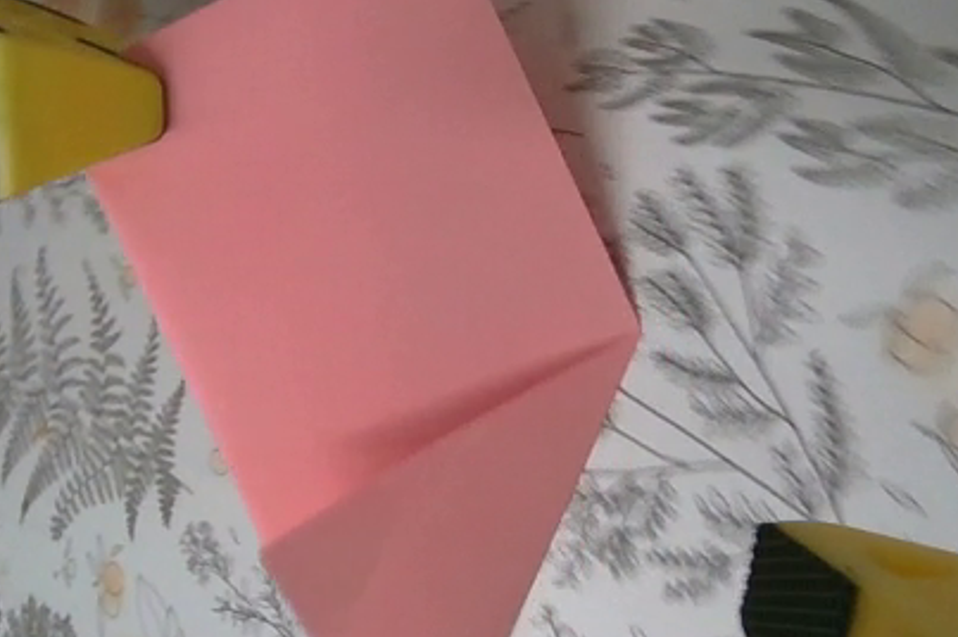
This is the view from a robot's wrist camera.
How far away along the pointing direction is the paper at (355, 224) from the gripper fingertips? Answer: 113mm
